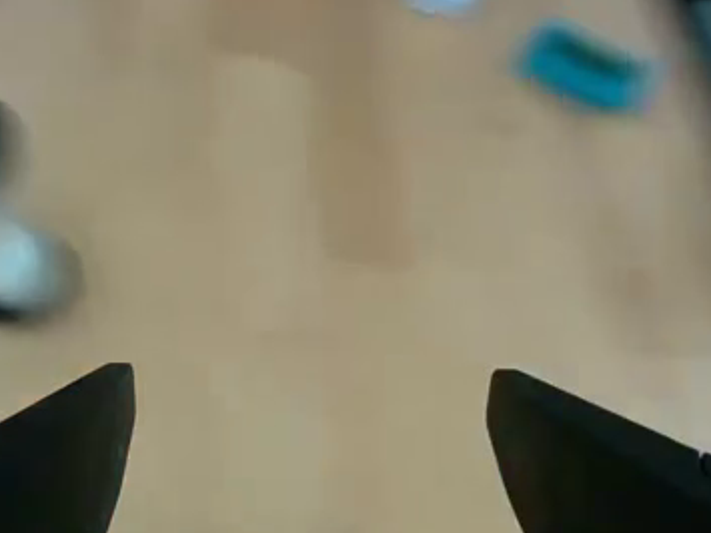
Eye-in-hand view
1. The spot at column 225, row 271: more than 20 inches from the lens or not? True or false?
False.
2. The spot at column 237, row 333: more than 7.9 inches from the lens or not? True or false?
True.
3. The spot at column 683, row 95: more than 40 inches from the lens or not? True or false?
False.
4. The spot at column 341, row 149: more than 32 inches from the lens or not? True or false?
False.
